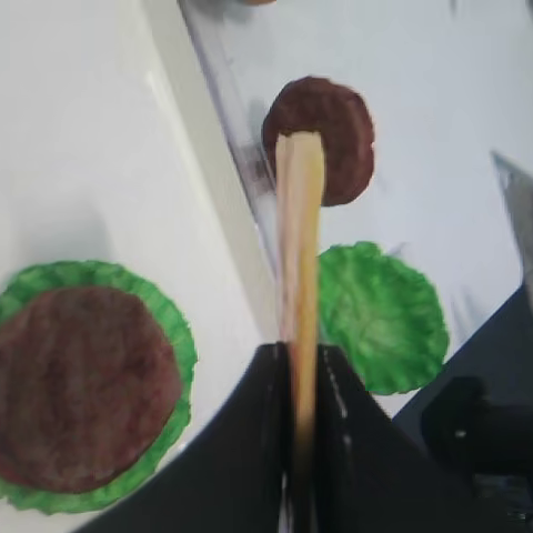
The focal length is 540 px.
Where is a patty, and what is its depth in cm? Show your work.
Pixel: (78, 383)
Edge pixels: (12, 318), (131, 465)
Span in pixels = sqrt((131 - 12)**2 + (465 - 318)**2) = 189 px
Physical span ~ 8.5 cm
Distance = focal length * physical span / span in pixels = 540 * 8.5 / 189 = 24.3 cm
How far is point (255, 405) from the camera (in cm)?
8.9
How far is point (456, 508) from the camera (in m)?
0.062
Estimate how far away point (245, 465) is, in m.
0.072
